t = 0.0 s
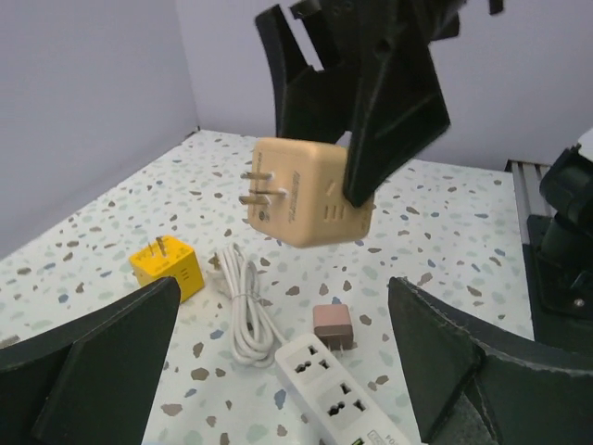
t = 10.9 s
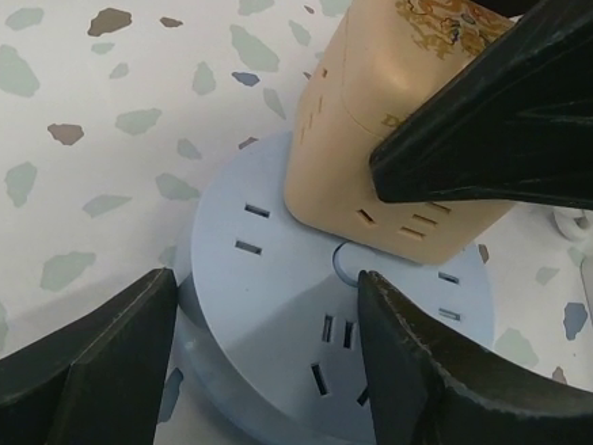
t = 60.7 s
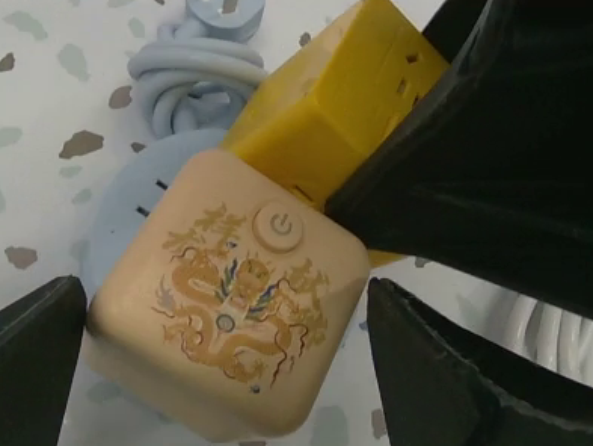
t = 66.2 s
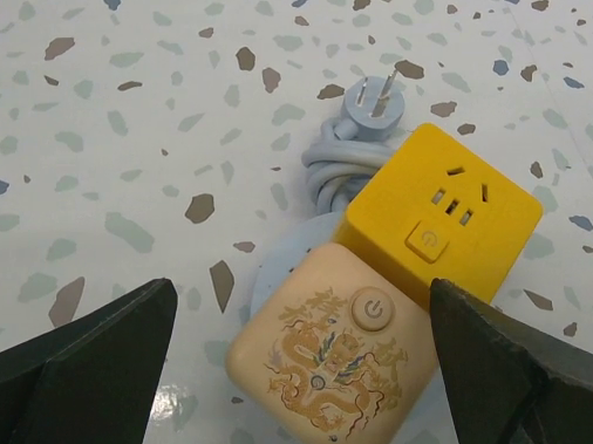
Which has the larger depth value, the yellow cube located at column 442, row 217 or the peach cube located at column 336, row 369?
The yellow cube.
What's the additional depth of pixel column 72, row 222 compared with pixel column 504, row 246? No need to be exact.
0.09 metres.
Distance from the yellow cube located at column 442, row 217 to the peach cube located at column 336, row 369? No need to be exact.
0.07 metres.
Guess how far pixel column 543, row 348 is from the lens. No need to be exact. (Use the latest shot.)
0.09 metres.
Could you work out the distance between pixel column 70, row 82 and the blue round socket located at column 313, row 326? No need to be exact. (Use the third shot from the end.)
0.12 metres.
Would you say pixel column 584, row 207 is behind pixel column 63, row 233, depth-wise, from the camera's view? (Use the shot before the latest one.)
No.
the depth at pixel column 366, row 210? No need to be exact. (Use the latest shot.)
0.16 metres.
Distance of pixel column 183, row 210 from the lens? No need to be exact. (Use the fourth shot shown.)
0.25 metres.
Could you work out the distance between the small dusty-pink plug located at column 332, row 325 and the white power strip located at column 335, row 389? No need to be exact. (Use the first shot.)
0.07 metres.
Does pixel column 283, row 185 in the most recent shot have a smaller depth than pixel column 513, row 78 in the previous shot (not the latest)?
No.
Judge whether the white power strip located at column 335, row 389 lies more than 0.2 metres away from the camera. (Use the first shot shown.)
Yes.
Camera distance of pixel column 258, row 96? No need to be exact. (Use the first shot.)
0.84 metres.
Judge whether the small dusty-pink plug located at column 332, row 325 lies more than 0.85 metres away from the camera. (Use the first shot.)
No.
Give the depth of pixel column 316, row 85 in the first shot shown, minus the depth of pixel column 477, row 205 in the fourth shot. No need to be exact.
0.09 metres.
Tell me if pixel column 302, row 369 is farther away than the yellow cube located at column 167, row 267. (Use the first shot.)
No.
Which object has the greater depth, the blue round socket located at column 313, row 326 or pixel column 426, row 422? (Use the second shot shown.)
The blue round socket located at column 313, row 326.
